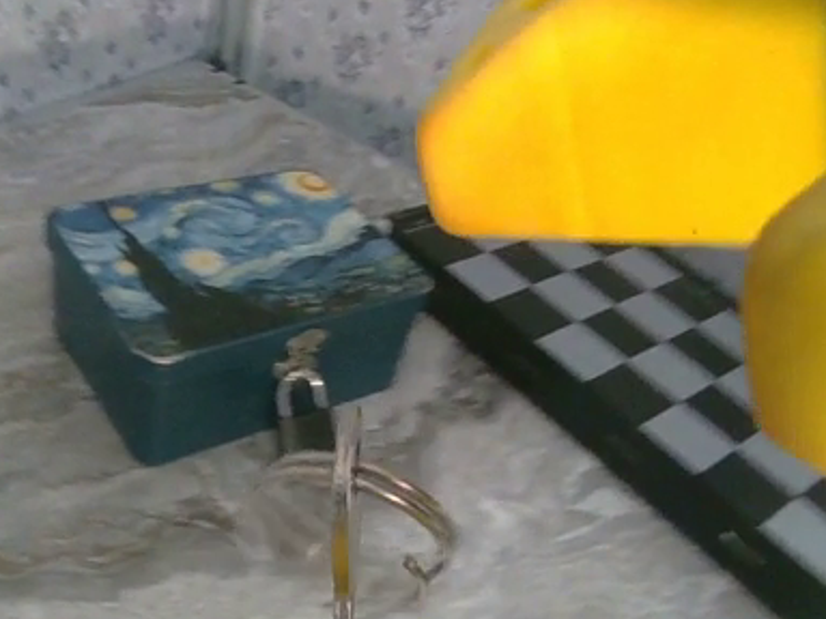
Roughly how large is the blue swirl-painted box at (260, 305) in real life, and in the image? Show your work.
Real span ≈ 19.9 cm
Edge pixels: (63, 345), (424, 273)
Apparent span = √((424 − 63)² + (345 − 273)²) = 368 px
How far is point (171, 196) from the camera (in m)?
0.461
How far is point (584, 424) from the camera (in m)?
0.488
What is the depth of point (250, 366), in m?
0.409
